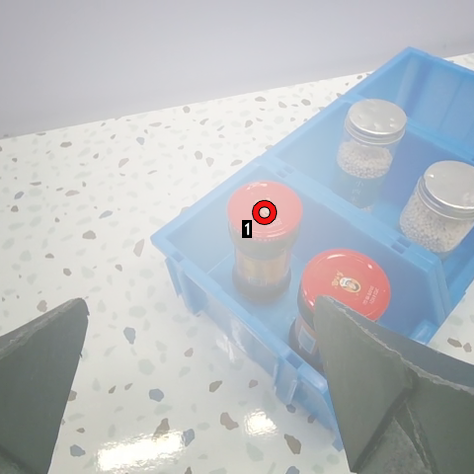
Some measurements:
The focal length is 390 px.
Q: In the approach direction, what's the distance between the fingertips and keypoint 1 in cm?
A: Keypoint 1 is 16.0 centimeters ahead.
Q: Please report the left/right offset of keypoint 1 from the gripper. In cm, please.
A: Roughly 4.5 centimeters to the right.
